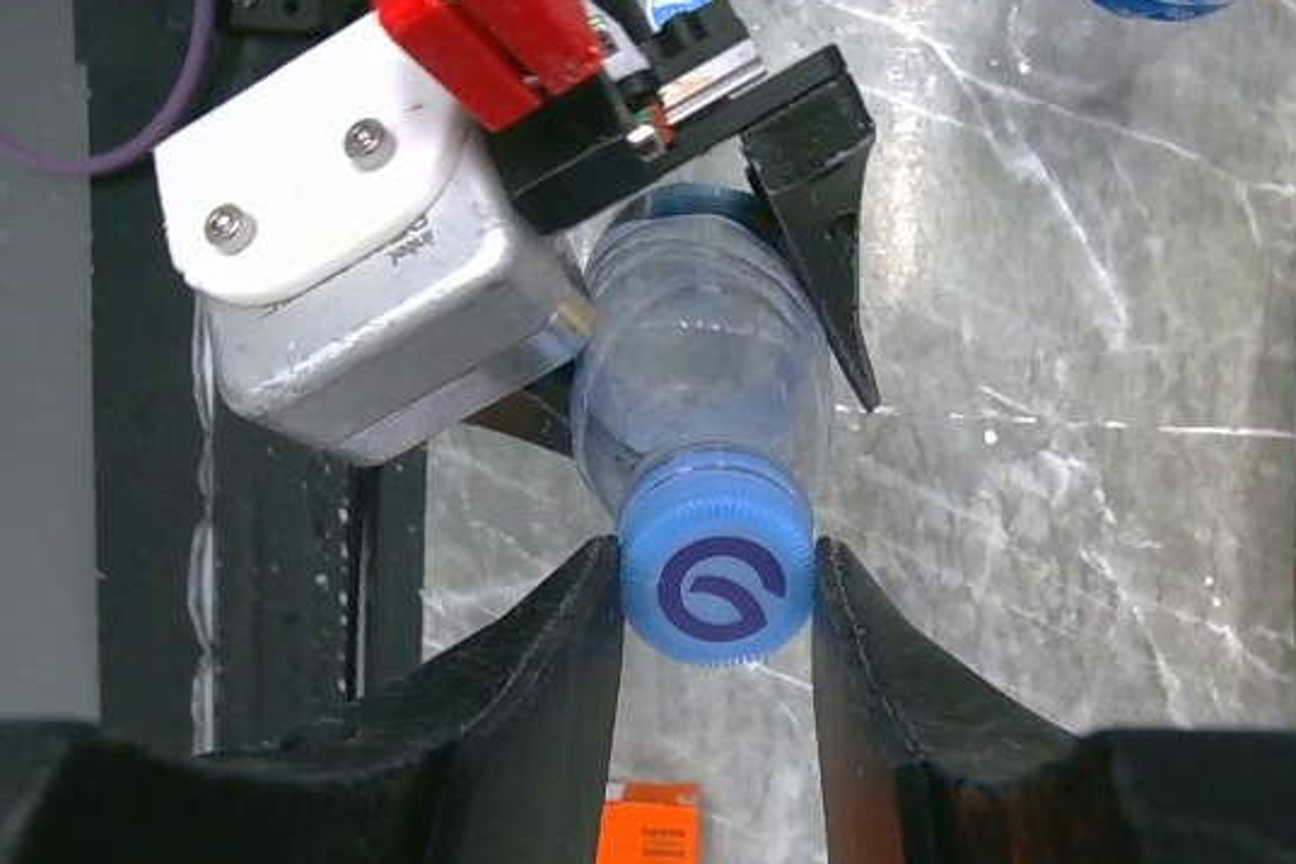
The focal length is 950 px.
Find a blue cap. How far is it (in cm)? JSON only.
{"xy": [717, 570], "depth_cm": 14.0}
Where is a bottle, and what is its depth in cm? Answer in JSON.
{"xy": [701, 392], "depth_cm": 17.9}
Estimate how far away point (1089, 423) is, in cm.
42.8
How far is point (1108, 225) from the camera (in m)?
0.42
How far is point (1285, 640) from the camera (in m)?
0.43
